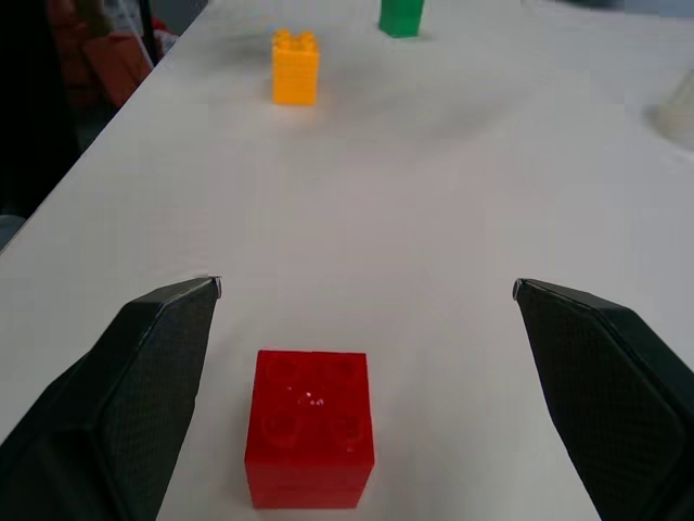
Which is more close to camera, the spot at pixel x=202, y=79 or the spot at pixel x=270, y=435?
spot at pixel x=270, y=435
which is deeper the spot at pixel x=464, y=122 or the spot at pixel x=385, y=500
spot at pixel x=464, y=122
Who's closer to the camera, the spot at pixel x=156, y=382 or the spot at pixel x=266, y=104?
spot at pixel x=156, y=382
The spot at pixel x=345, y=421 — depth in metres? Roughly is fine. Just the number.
0.11
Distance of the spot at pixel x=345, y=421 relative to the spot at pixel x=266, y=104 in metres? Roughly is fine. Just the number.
0.25
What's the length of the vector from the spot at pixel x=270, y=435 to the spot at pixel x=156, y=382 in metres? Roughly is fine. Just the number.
0.05
